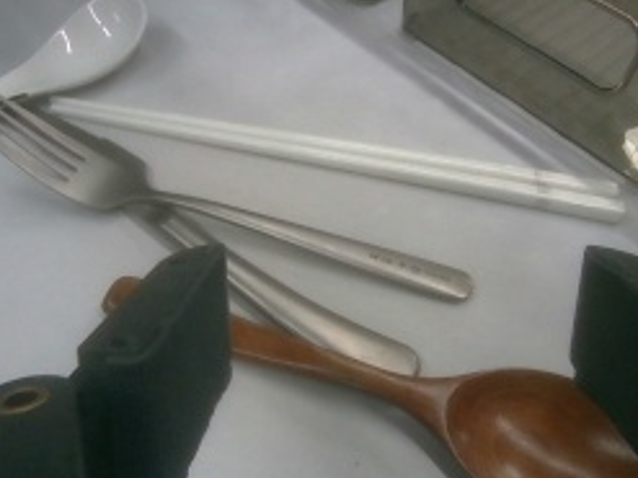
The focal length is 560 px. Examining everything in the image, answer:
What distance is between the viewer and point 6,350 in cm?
19.2

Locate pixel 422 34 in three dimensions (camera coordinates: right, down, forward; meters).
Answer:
(0.051, -0.100, 0.273)

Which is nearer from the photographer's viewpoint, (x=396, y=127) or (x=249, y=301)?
(x=249, y=301)

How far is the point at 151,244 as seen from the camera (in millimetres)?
214

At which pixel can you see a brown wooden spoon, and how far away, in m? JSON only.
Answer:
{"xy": [528, 430], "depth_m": 0.155}

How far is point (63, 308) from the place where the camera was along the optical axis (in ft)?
0.657

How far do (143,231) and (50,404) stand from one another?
0.521 feet

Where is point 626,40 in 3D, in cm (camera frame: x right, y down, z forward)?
(10.8, -7.0, 19.1)

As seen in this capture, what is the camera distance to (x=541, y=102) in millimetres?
236

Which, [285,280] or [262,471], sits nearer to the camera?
[262,471]

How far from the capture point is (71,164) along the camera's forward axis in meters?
0.226

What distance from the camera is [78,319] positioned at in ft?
0.649

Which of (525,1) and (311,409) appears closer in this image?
(311,409)

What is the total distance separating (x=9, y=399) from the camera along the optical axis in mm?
66

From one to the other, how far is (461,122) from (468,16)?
4.6 cm

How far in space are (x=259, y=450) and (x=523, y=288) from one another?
107 millimetres

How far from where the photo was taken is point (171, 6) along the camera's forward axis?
301mm

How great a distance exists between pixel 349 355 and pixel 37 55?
0.660 feet
